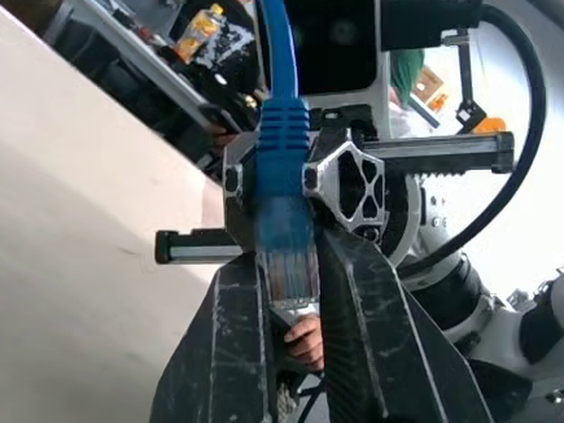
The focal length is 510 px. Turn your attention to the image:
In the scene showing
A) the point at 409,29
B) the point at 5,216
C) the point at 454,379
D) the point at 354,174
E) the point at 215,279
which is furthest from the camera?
the point at 5,216

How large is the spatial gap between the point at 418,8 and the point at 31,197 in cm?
23.3

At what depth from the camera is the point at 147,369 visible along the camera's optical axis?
24.7 cm

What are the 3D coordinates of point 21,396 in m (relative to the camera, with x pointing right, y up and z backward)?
(-0.097, -0.069, -0.180)

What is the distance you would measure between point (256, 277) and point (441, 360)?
0.032m

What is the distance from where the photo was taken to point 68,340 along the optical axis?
0.222 m

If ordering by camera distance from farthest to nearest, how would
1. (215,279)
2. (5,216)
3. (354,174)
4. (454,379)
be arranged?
(5,216)
(354,174)
(215,279)
(454,379)

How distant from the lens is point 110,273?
292 millimetres

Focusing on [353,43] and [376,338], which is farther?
[353,43]

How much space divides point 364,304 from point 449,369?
0.045 feet

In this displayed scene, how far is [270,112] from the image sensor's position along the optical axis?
0.338 ft

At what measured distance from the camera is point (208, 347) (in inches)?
2.56

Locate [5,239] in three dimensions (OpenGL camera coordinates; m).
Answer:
(-0.138, -0.014, -0.245)

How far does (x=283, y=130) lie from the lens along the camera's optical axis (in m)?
0.100

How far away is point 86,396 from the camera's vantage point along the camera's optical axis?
20.4 cm

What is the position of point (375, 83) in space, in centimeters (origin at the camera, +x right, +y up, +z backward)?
(3.1, 4.3, -17.9)

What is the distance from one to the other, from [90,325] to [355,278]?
7.91 inches

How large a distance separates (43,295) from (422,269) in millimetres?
174

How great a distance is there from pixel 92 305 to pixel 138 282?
0.052 m

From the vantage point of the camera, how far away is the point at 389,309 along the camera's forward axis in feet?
0.231

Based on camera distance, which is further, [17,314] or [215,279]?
[17,314]

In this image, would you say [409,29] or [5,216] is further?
[5,216]

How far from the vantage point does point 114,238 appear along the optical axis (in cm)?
32.9
